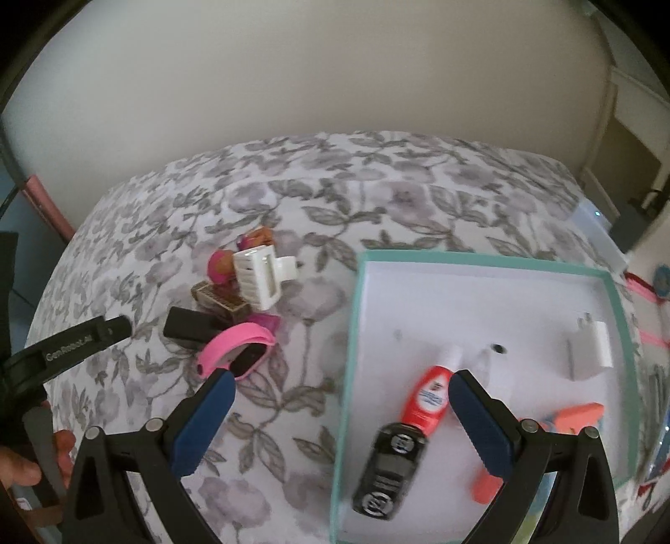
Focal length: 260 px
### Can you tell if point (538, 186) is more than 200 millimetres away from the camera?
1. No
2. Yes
2

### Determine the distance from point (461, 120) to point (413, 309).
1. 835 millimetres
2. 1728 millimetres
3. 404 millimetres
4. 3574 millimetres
3

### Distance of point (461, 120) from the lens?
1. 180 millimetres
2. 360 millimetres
2

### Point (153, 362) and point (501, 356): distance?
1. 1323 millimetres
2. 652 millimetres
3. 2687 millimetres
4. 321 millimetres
4

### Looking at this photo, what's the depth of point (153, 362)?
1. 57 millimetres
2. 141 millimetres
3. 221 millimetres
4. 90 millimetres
3

